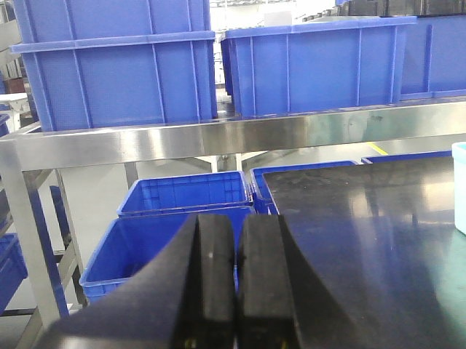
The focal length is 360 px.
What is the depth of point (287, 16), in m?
1.05
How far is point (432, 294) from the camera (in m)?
0.32
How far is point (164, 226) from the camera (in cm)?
109.6
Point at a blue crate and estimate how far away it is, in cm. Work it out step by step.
Position in the image: (290, 69)
Endpoints: (231, 74), (403, 58)
Size in the image = sqrt((403 - 231)**2 + (74 - 58)**2) = 173 px
Actual size ~ 32.4 cm
Distance = focal length * actual size / size in the image = 360 * 32.4 / 173 = 67.4 cm
